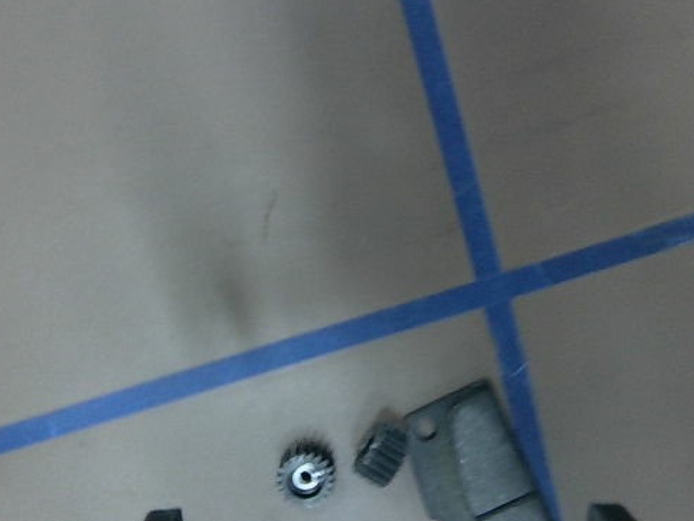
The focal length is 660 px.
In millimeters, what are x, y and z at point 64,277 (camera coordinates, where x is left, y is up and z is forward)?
(102, -6, 234)

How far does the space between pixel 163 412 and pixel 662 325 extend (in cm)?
18.7

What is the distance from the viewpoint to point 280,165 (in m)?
0.233

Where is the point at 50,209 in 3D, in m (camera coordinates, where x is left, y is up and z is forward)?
(0.105, 0.018, 0.231)

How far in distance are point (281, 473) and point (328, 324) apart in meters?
0.059

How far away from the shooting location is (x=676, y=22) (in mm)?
232

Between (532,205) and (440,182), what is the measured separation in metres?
0.034

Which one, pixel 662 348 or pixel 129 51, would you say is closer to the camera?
pixel 129 51

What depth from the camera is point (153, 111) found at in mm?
228

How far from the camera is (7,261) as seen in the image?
9.16 inches

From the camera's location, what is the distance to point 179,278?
0.774 ft

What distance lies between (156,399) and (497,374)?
0.127 meters

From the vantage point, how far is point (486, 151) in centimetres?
23.5

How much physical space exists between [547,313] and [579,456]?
58 millimetres

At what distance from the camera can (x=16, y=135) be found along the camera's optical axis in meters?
0.228

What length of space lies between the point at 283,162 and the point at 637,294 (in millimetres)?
137

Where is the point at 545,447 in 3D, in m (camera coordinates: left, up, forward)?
(-0.075, -0.071, 0.249)

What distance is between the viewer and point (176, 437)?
0.796 feet

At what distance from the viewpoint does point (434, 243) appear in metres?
0.238

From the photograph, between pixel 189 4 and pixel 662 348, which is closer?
pixel 189 4
